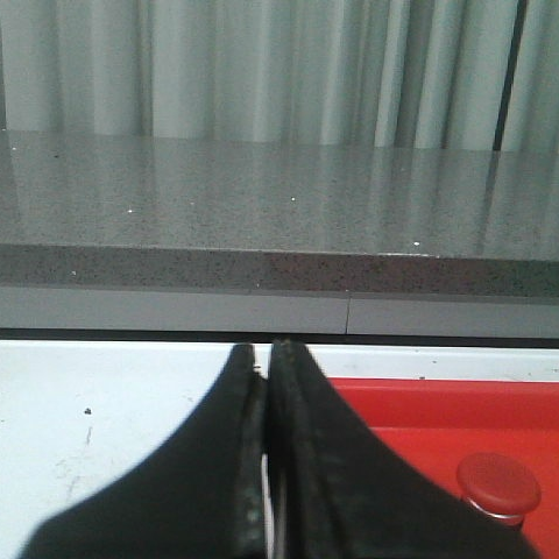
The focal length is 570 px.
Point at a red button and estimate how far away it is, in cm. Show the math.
Position in the image: (495, 480)
Edges: (459, 483), (537, 483)
Size in pixels = 537 - 459 = 78 px
True size ≈ 3.7 cm
Distance from the camera = focal length × true size / size in pixels = 570 × 3.7 / 78 = 27.0 cm
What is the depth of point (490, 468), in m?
0.282
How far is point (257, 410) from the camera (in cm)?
10.0
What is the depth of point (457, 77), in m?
1.046
